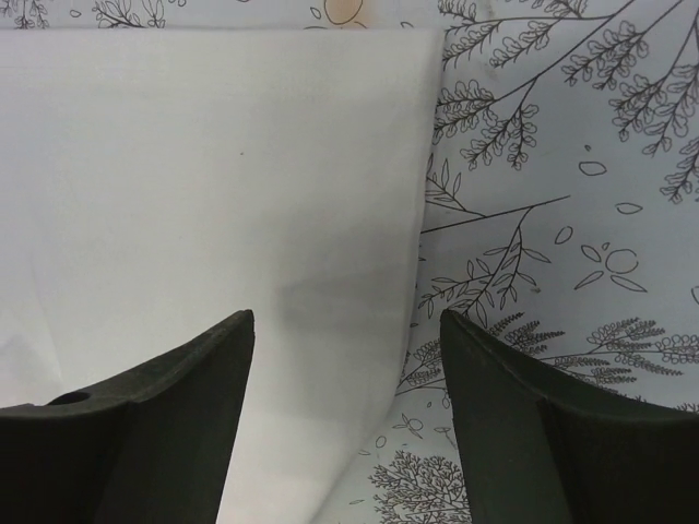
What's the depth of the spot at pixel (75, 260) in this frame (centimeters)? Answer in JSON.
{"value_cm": 21.3}
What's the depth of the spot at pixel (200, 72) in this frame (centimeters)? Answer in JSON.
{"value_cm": 15.3}
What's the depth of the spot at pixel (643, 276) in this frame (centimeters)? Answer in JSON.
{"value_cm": 12.4}
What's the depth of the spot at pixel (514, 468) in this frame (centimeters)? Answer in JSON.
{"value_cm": 8.1}
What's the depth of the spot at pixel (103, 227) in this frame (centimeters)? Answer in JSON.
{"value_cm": 19.8}
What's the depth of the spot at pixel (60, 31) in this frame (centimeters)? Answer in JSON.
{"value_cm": 16.9}
